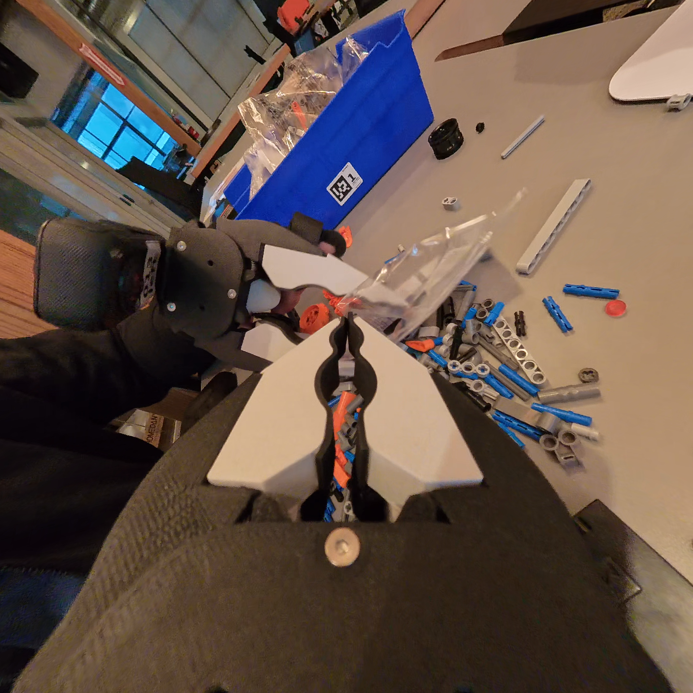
more distant of the spot at pixel x=49, y=226 / the spot at pixel x=239, y=13:
the spot at pixel x=239, y=13
farther from viewpoint the spot at pixel x=553, y=132 vs the spot at pixel x=39, y=88:
the spot at pixel x=39, y=88
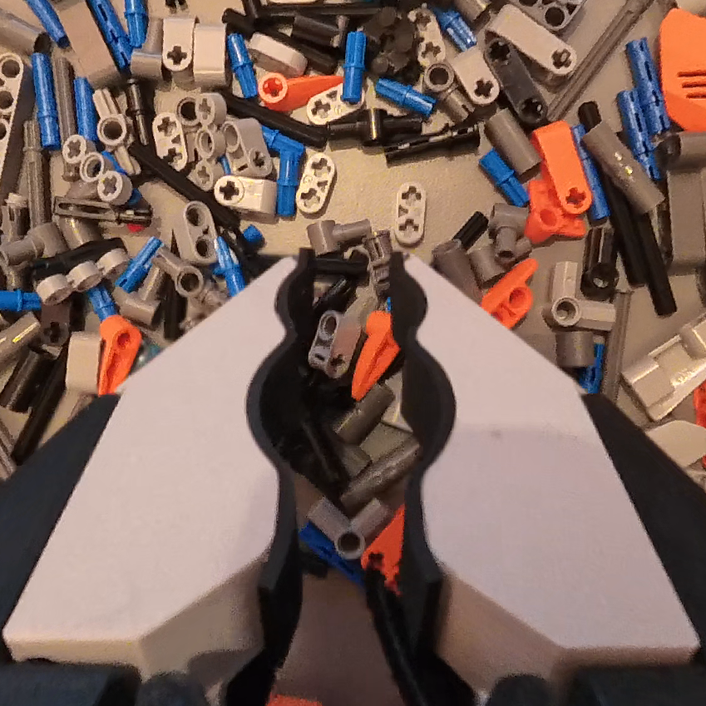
more distant of the spot at pixel x=143, y=417 / the spot at pixel x=298, y=417:
the spot at pixel x=298, y=417
farther from viewpoint the spot at pixel x=567, y=471 vs the spot at pixel x=250, y=90:
the spot at pixel x=250, y=90
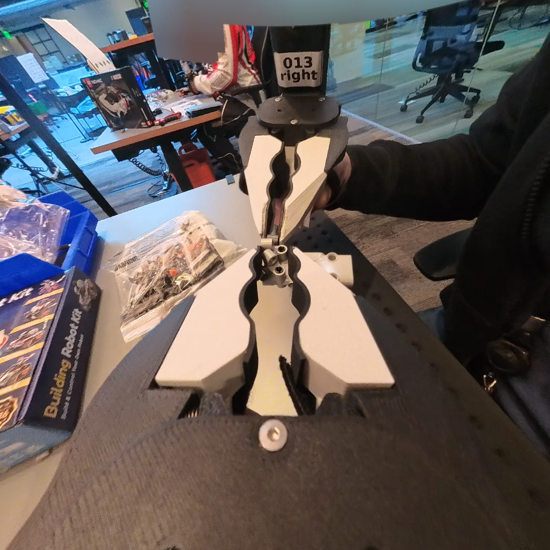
more distant of the spot at pixel x=428, y=234 / the spot at pixel x=517, y=321:
the spot at pixel x=428, y=234
farther from viewpoint the spot at pixel x=101, y=276 vs the spot at pixel x=528, y=82:
the spot at pixel x=101, y=276
